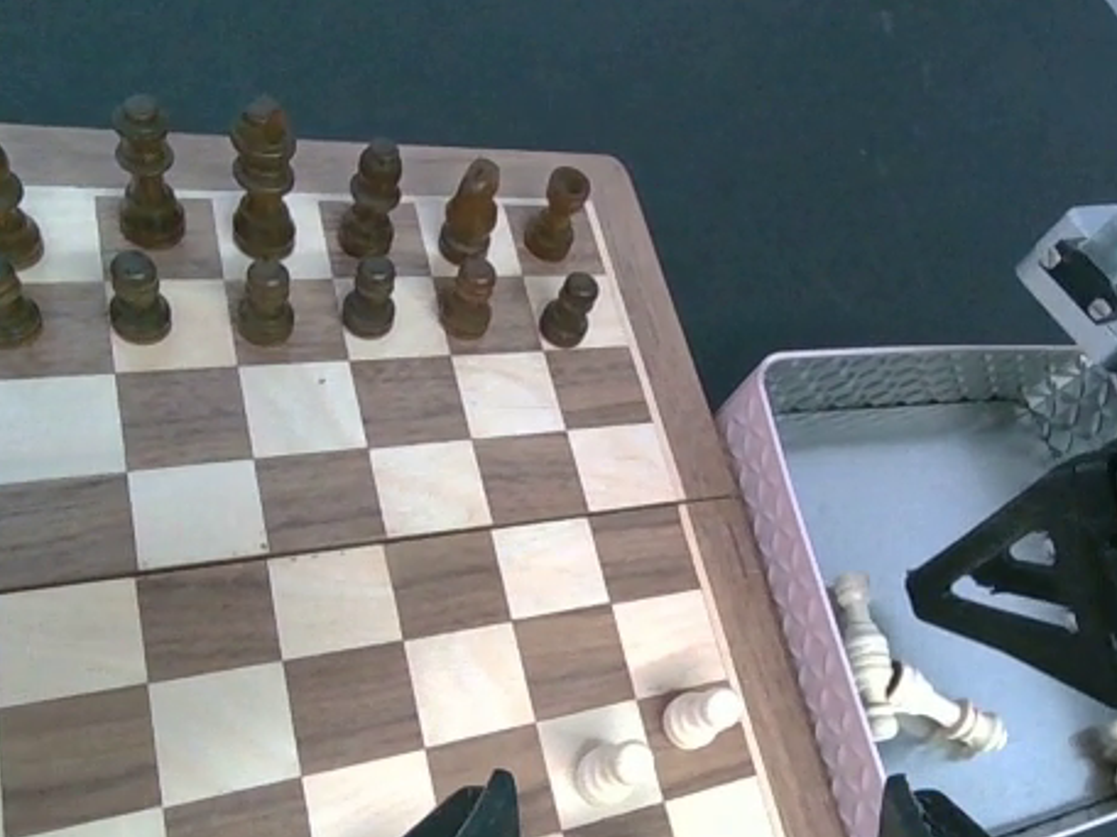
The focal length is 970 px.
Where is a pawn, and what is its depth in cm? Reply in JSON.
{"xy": [564, 319], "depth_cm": 30.8}
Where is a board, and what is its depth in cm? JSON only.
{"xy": [248, 600], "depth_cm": 24.7}
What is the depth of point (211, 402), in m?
0.264
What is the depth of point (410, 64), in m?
0.373
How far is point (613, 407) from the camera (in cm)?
31.6
